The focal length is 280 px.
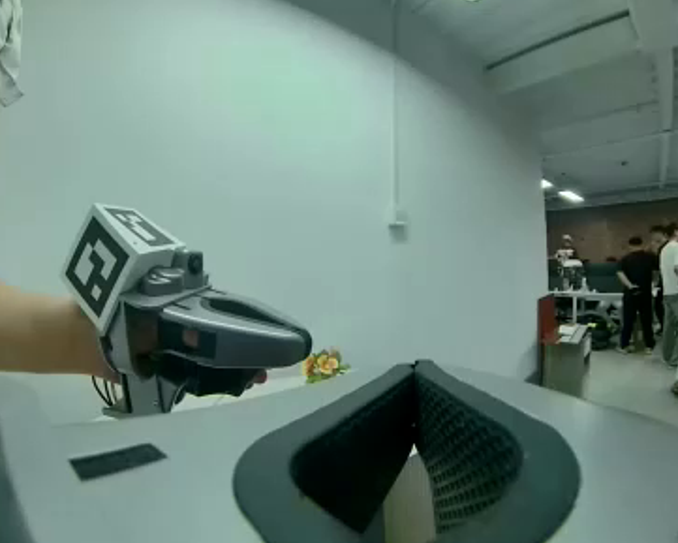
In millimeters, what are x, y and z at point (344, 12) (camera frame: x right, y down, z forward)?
(-43, -1355, 1186)

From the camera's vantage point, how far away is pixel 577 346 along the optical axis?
1.860 m

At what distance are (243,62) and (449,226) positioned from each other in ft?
4.300

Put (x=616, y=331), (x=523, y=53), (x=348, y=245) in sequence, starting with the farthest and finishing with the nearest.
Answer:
(x=616, y=331) → (x=523, y=53) → (x=348, y=245)

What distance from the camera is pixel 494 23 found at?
4.635ft

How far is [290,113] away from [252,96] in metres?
0.166

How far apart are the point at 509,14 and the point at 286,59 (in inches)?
64.69

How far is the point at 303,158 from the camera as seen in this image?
3.750ft

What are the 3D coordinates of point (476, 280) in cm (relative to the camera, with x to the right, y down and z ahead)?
(84.2, 7.4, 164.9)

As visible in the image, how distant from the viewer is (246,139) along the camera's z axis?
1.041m

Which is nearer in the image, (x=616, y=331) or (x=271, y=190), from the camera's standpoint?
(x=271, y=190)

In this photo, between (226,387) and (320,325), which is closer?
(226,387)

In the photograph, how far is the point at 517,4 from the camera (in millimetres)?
1188

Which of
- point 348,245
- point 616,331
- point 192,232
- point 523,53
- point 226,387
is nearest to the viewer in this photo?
point 226,387

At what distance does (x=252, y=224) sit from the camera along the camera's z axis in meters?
1.071

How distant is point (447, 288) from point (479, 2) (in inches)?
76.21

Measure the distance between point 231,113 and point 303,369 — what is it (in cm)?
96.3

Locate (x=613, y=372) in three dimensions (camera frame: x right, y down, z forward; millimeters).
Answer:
(3025, 1299, 2303)

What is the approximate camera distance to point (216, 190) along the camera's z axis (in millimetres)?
1014

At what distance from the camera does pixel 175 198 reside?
3.142ft

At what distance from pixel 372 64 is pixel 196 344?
1.575 meters

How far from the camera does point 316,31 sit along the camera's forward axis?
112.1 cm
